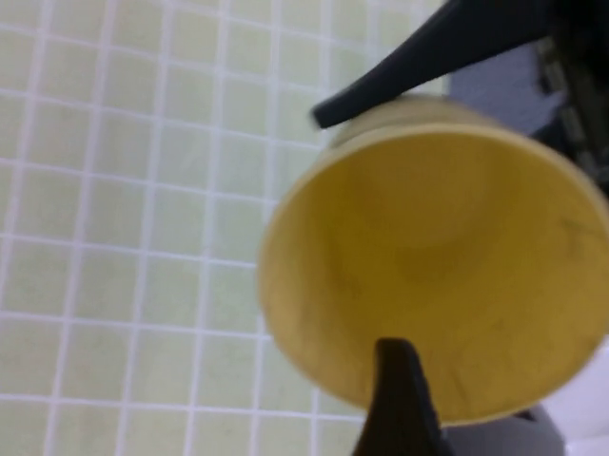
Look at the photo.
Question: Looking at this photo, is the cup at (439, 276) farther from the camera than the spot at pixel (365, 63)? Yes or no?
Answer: no

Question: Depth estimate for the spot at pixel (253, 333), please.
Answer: 39 cm

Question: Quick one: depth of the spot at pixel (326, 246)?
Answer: 18 cm

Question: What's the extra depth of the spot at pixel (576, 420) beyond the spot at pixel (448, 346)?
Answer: 27 cm

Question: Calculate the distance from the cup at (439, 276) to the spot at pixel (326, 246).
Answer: 4 cm

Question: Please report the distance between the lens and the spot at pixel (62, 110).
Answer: 40 cm

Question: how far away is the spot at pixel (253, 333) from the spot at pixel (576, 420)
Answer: 25 cm

